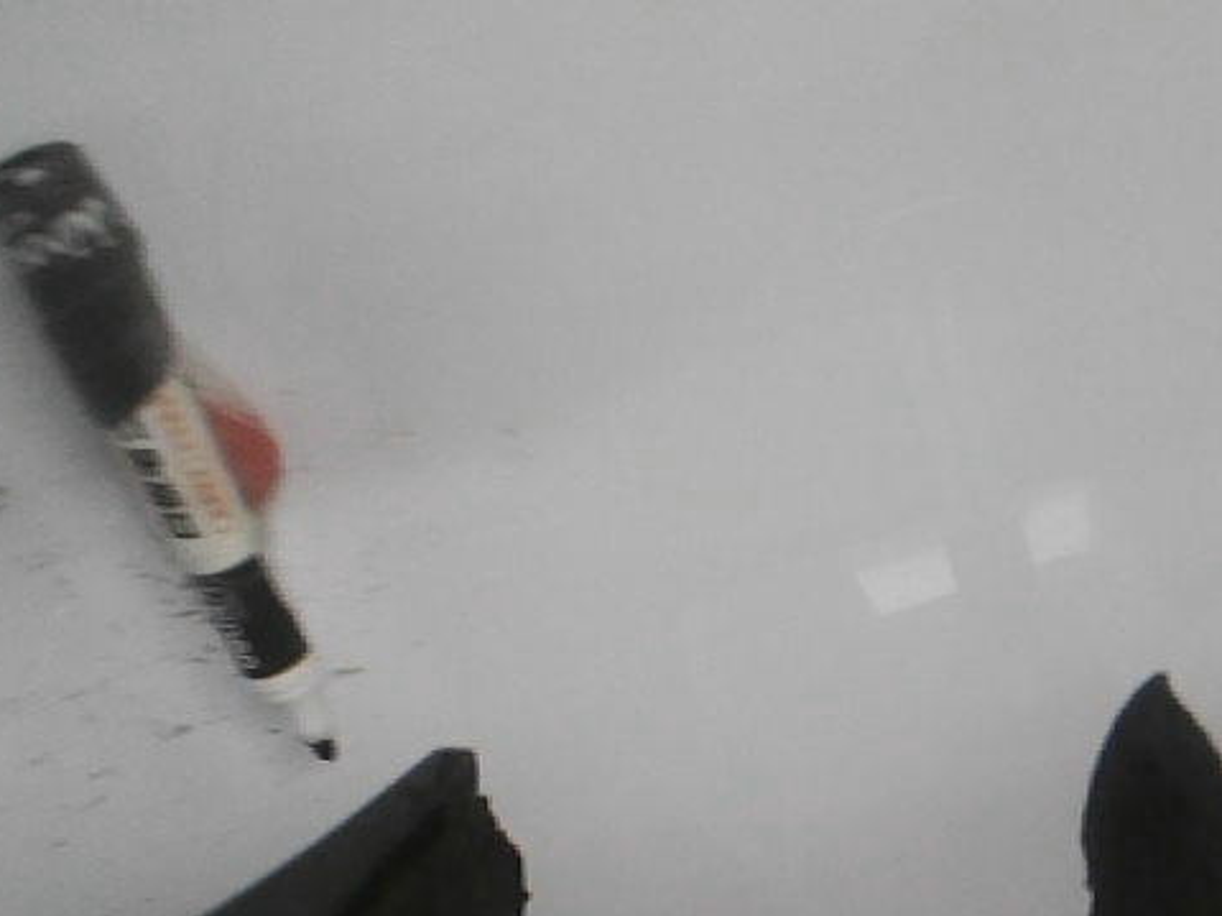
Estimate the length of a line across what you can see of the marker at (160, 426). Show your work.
Real size ≈ 13.6 cm
Opposite edges: (26, 150), (322, 758)
Apparent size = √((322 − 26)² + (758 − 150)²) = 676 px
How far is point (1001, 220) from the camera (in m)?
0.293
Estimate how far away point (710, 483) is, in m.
0.305
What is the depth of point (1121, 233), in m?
0.304
